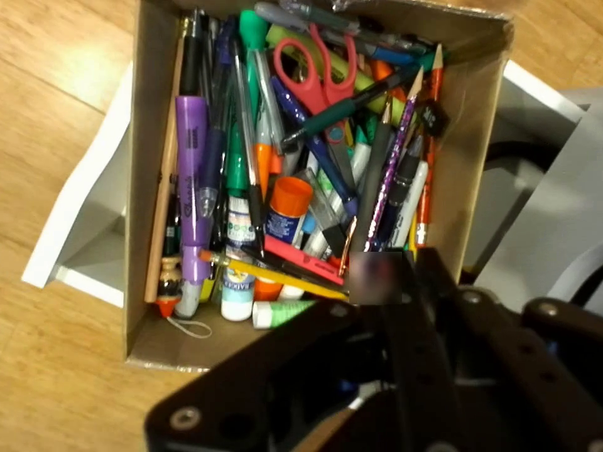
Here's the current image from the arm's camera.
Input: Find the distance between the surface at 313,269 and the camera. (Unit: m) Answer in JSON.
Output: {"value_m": 0.332}
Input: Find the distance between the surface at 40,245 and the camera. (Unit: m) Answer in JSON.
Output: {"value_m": 0.346}
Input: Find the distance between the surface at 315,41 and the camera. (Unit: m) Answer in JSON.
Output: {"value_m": 0.289}
